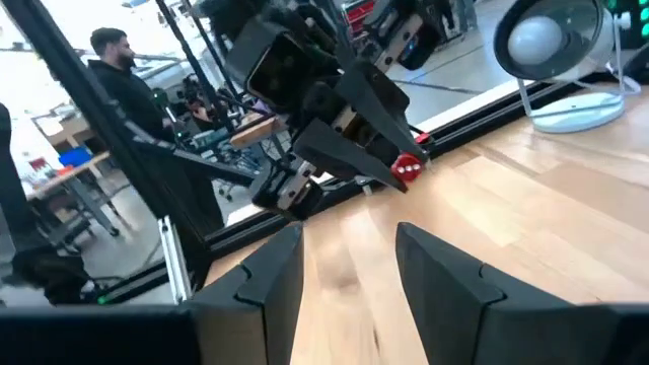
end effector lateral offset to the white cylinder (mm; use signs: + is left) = -264
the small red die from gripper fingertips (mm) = 83
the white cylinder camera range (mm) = 391
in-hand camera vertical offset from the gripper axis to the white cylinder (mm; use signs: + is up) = +75
